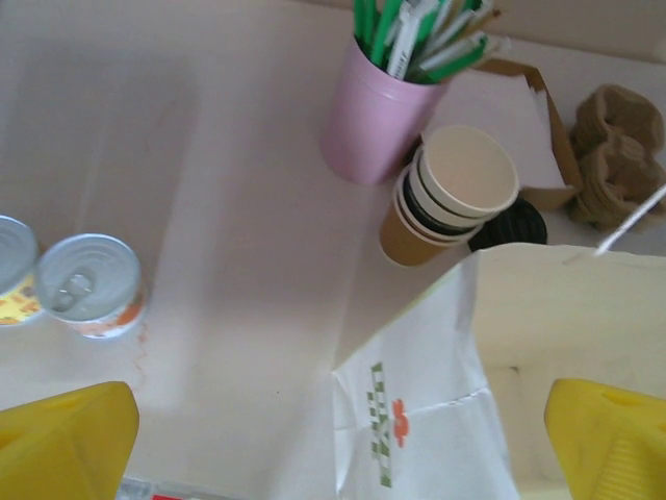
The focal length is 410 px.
How far off is the takeout coffee at (x=507, y=224) from whoever took this picture? Report lengths in centimetres. Tell me briefly.
Roughly 46.4 centimeters from the viewpoint.
I want to know how far the point at (x=145, y=420) is from the camera. Report lengths in centimetres. Tell me briefly.
Depth: 34.2 centimeters.
Please estimate how far the takeout coffee at (x=507, y=224) lies from the point at (x=46, y=111). Report lengths in centimetres. Tell me briefly.
Best guess: 52.5 centimeters.
What depth does the camera see the point at (x=46, y=111) at? Report lengths in centimetres. Tell me briefly.
Approximately 44.0 centimeters.
From the camera's point of view, is the point at (x=332, y=40) or the point at (x=52, y=184) farther away? Tell me briefly.
I'd go with the point at (x=332, y=40).
Tell me the distance from the camera to the point at (x=617, y=474). Report lengths in centimetres. Tell me briefly.
Somewhere near 7.2 centimeters.
What distance separates the point at (x=547, y=298) from the camera? Report lengths in centimetres. Tell me briefly.
24.0 centimeters.
